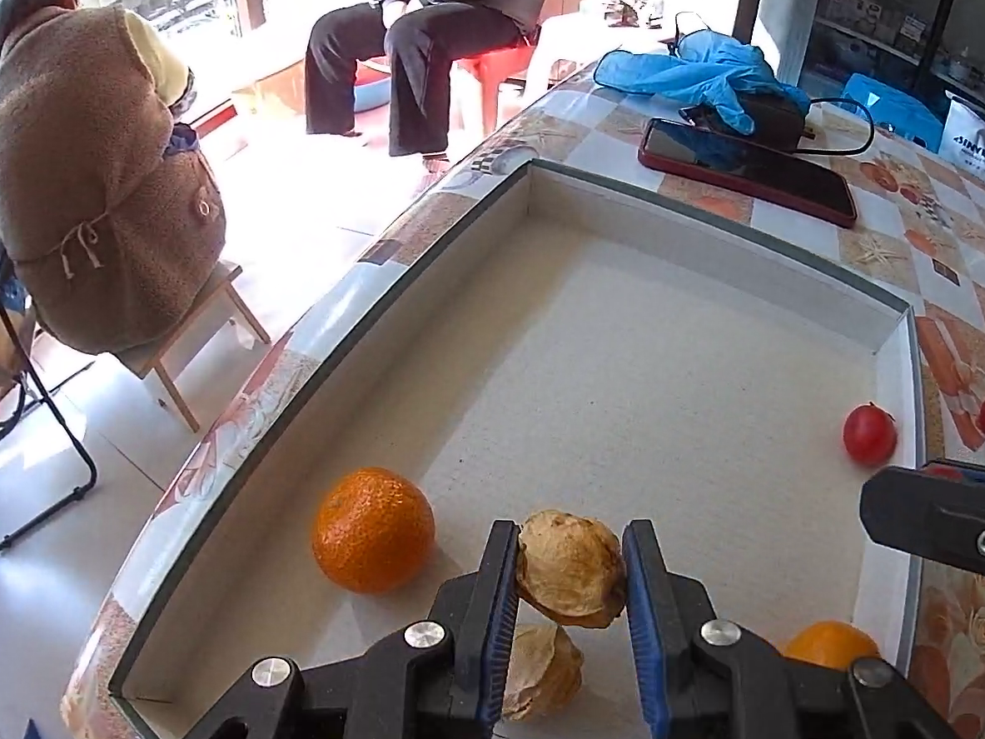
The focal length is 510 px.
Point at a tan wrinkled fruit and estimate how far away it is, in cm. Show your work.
Pixel: (570, 567)
Opposite edges: (567, 625), (577, 516)
Apparent span = √((577 - 567)² + (625 - 516)²) = 109 px
Physical span ≈ 2.3 cm
Depth = focal length × physical span / apparent span = 510 × 2.3 / 109 = 10.8 cm
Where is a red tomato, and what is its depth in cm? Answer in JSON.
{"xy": [871, 431], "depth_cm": 18.1}
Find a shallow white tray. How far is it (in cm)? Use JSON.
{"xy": [598, 349], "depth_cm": 21.4}
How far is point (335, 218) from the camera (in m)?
1.155
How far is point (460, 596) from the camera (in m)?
0.095
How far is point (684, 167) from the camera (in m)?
0.309
